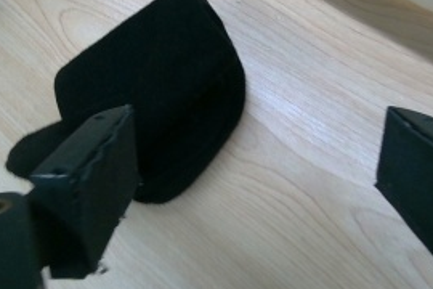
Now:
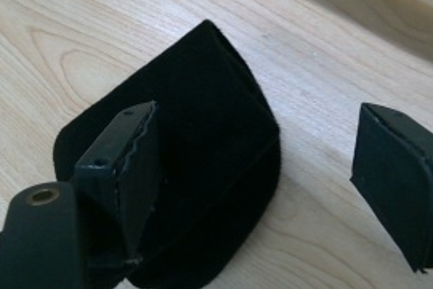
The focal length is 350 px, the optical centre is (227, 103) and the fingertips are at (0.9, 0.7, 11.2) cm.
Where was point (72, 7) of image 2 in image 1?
out of view
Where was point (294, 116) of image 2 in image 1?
[258, 67]
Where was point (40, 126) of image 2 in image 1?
[39, 72]
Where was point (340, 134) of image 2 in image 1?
[295, 81]
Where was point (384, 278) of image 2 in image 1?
[325, 196]
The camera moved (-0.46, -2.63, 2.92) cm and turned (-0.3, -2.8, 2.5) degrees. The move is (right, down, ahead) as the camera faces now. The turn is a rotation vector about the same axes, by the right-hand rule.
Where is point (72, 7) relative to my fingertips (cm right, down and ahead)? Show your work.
Match in image 1: out of view, so can't triangulate
Estimated depth ~ 19.4 cm
Right of the camera = (x - centre x) * depth / focal length = (72 - 227) * 19.4 / 350 = -8.6 cm
Down from the camera = (y - centre y) * depth / focal length = (7 - 103) * 19.4 / 350 = -5.3 cm
From the fingertips = (right, down, depth) - fingertips = (-8.6, -5.3, 19.4) - (0.9, 0.7, 11.2) = (-9.5, -6.0, 8.2) cm
Is that point where the fingertips would close? no
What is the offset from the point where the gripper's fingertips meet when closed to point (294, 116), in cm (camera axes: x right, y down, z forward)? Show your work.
Match in image 1: (258, 67)
Lens distortion: small
With the camera's turn undone = (258, 67) rotated by (0.3, 2.8, -2.5) degrees = (274, 63)
Parallax in y = 63 - 116 = -53 px
Pixels from centre = 63 - 103 = -40 px
Depth = (focal length * move down - pixels from centre * move ahead) / parallax = (350 * (-2.63) - (-40) * 2.92) / (-53) = (-920.5 - (-116.8)) / (-53) = -803.7 / (-53) = 15.2 cm
Right of the camera = (x - centre x) * depth / focal length = (294 - 227) * 15.2 / 350 = 2.9 cm
Down from the camera = (y - centre y) * depth / focal length = (116 - 103) * 15.2 / 350 = 0.6 cm
From the fingertips = (right, down, depth) - fingertips = (2.9, 0.6, 15.2) - (0.9, 0.7, 11.2) = (2.0, -0.1, 4.0) cm
Is that point where the fingertips would close? no
